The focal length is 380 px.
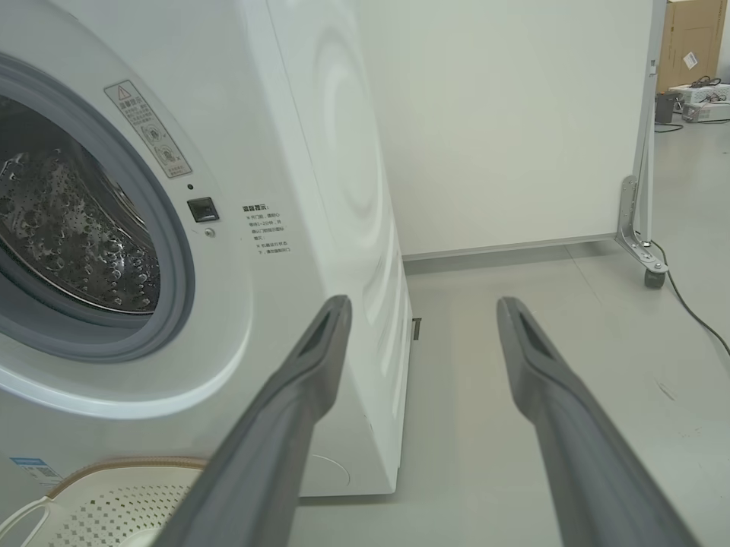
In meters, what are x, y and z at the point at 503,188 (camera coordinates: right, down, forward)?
(0.340, -0.213, 0.909)

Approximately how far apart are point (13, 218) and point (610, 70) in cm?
106.3

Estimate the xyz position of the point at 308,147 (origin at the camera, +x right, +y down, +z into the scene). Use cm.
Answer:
(-5.1, -11.5, 35.7)

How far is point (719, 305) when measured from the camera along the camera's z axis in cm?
72.5

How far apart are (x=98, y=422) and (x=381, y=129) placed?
75.3cm

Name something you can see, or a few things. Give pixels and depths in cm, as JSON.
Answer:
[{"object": "white partition", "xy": [516, 121], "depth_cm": 83.3}]

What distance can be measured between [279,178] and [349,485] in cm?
43.7

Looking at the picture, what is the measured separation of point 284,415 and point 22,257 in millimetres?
631

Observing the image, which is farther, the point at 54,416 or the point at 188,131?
the point at 54,416

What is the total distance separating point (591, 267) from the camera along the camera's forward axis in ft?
3.20

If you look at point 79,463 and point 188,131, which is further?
point 79,463

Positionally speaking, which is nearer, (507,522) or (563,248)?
(507,522)

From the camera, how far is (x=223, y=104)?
0.30 meters

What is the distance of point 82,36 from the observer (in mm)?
305

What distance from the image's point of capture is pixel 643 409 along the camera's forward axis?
1.839ft

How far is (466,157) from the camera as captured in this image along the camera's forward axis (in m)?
0.89

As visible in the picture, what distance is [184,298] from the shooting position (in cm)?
41.2

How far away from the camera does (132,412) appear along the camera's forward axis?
1.631 ft
